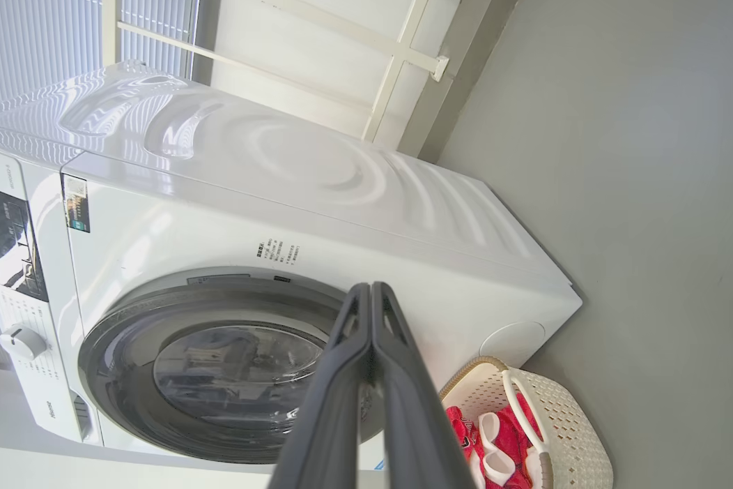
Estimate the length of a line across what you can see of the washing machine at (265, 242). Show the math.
Real size ≈ 91.8 cm
Opposite edges: (1, 332), (463, 175)
Size in pixels = √((463 − 1)² + (332 − 175)²) = 488 px
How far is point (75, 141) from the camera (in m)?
0.407
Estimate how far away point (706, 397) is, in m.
0.372
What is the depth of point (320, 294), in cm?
44.7
